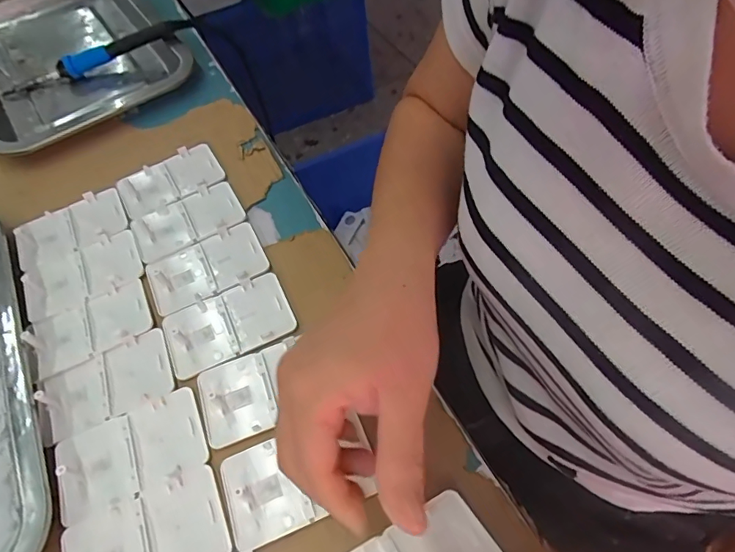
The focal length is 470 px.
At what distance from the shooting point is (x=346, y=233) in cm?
117.0

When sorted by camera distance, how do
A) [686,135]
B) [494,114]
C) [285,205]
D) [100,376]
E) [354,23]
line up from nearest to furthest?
[686,135]
[494,114]
[100,376]
[285,205]
[354,23]

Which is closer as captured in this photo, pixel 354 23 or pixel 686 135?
pixel 686 135

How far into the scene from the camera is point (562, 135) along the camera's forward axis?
0.709 ft

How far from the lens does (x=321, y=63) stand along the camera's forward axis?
1.511 m

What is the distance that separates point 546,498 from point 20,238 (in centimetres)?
49.8

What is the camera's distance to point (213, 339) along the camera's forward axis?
0.325 m

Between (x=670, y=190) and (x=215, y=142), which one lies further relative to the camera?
(x=215, y=142)

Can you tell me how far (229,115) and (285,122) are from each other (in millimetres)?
1195

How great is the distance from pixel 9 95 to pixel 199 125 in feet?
0.764

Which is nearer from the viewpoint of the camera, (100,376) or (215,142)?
(100,376)

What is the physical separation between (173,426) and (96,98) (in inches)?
15.23

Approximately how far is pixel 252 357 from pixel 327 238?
111mm

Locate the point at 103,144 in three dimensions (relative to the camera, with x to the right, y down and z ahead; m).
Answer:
(-0.255, -0.126, 0.452)

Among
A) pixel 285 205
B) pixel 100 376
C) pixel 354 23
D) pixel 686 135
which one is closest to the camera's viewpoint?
pixel 686 135

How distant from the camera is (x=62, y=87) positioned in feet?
1.655

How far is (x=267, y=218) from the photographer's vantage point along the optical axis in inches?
15.05

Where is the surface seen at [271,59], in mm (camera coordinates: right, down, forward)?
(-286, -640, 1384)

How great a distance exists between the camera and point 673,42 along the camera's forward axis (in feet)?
0.582

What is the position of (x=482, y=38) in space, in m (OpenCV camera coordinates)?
(0.066, -0.136, 0.268)

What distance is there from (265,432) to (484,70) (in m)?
0.242

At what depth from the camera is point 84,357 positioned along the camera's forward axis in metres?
0.322

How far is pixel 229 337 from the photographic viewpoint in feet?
1.063
